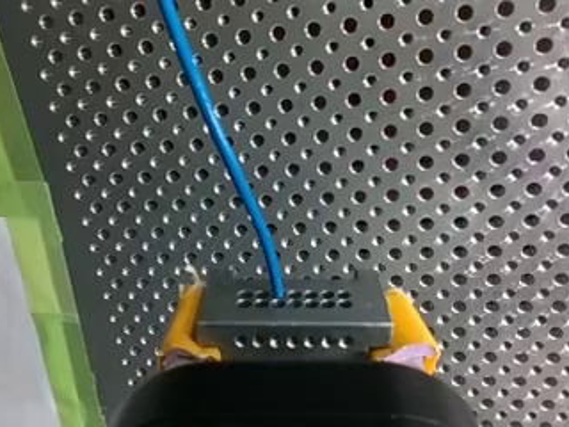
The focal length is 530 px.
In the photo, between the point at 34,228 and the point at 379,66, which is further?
the point at 34,228

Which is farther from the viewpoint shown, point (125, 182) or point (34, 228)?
point (34, 228)

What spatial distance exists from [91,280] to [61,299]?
0.111 feet

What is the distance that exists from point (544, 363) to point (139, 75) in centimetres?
32.2

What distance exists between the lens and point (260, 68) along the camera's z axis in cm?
31.4

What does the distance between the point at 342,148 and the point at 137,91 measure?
130mm

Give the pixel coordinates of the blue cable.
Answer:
(219, 141)

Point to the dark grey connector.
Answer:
[294, 314]

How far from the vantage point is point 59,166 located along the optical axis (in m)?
0.363

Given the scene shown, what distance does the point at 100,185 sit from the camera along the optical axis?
14.28 inches

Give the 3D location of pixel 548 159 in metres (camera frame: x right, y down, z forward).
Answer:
(0.150, -0.031, 0.306)

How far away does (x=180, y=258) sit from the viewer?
1.228ft

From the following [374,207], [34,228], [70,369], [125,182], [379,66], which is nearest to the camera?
[379,66]

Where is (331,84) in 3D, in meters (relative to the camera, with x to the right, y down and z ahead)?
(0.027, -0.075, 0.313)

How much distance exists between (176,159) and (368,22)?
0.143 metres

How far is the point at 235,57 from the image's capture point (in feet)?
1.031

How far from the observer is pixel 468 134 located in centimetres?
30.8

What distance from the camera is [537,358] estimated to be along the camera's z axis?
356 mm

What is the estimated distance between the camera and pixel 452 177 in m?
0.319
